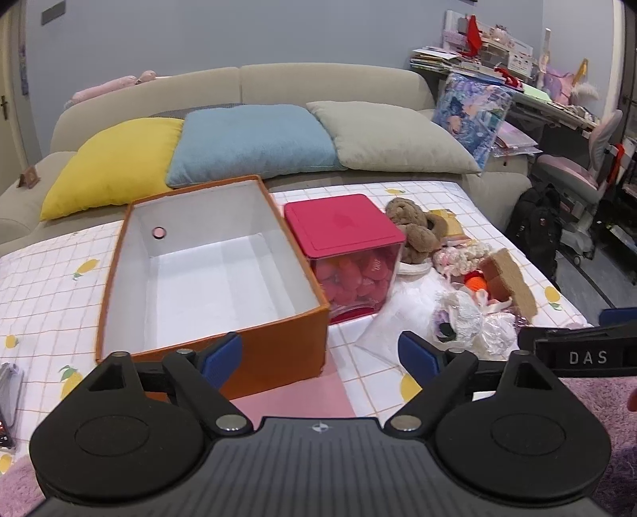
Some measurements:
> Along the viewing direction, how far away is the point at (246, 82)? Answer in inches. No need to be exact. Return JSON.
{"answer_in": 43}
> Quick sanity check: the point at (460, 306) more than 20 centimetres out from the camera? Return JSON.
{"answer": true}
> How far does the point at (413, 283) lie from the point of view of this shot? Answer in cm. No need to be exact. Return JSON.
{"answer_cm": 41}
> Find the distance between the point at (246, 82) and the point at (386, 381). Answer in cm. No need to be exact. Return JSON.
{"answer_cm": 127}
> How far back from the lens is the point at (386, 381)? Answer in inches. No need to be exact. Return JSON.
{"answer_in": 12}
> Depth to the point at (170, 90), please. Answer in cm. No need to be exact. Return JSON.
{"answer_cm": 101}
